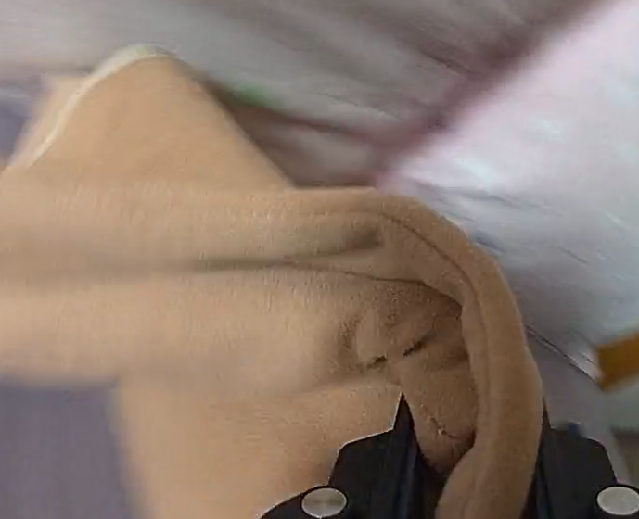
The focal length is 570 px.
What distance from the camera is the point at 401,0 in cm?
23.2

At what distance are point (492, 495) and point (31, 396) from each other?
0.15m

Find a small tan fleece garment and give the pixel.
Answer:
(218, 259)

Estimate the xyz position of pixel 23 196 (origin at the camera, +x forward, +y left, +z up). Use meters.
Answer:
(0.140, 0.081, 0.016)

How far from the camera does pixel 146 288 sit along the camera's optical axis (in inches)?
5.46

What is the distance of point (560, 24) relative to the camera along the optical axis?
30.9cm

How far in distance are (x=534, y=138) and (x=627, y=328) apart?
318mm

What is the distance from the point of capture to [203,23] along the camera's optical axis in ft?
0.66

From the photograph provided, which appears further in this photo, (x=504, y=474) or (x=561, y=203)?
(x=561, y=203)

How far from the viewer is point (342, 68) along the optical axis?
9.93 inches

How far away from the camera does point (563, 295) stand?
0.48m

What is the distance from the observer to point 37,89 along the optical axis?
19.8 cm

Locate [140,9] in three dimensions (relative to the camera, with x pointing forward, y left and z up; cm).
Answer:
(18.6, 6.8, 8.6)

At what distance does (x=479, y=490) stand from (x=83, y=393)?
0.15 m

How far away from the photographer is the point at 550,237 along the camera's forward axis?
402 millimetres

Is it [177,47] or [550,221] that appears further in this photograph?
[550,221]

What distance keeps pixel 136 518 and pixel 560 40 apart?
0.34 meters

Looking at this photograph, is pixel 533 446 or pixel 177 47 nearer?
pixel 533 446
